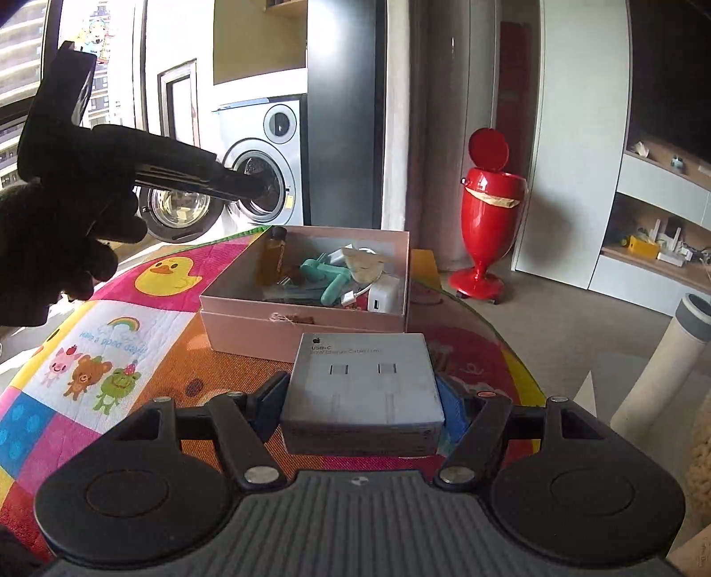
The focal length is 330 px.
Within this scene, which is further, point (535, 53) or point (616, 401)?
point (535, 53)

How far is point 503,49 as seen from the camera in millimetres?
1269

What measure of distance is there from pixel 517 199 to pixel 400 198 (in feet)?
1.51

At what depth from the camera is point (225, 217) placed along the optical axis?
68.11 inches

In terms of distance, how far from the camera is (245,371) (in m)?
0.31

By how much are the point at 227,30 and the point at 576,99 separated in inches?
72.01

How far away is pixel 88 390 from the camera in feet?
0.85

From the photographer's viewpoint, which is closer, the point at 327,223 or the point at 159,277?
the point at 159,277

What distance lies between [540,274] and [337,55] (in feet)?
4.71

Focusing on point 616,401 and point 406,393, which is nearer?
point 406,393

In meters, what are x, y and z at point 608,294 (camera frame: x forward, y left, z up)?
(1.419, -1.338, 0.028)

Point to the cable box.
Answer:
(362,391)

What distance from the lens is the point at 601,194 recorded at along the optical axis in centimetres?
121.9

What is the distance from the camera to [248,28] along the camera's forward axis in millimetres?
1371

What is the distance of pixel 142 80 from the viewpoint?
1.53m

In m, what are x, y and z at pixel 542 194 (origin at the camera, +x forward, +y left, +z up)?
(1.378, -0.887, 0.511)

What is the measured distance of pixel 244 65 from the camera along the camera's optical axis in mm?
1459

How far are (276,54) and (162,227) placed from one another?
4.156 ft
